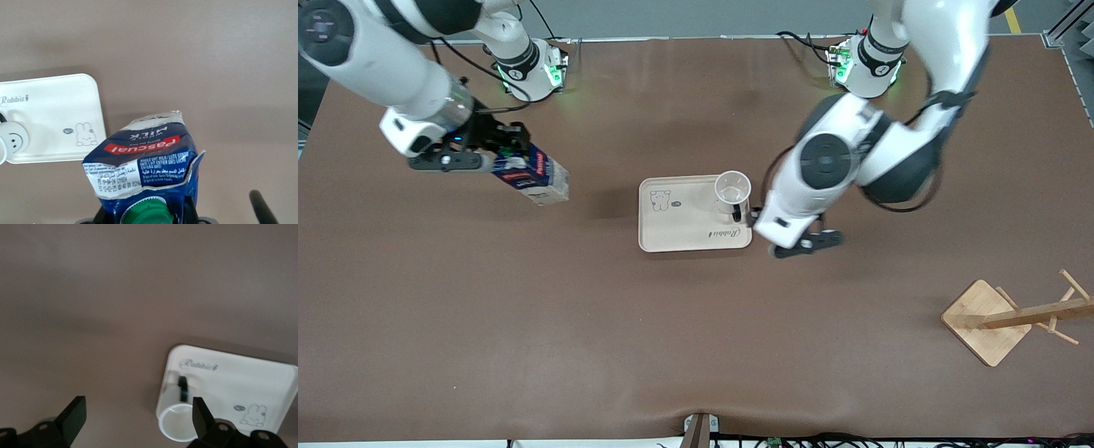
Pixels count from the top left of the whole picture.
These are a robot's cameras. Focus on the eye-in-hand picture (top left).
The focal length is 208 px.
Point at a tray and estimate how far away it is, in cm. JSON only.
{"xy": [54, 115], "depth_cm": 53.1}
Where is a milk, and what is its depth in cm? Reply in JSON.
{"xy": [145, 155], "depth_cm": 12.3}
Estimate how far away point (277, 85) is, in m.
0.470
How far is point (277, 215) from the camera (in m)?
0.568
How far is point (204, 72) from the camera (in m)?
0.475
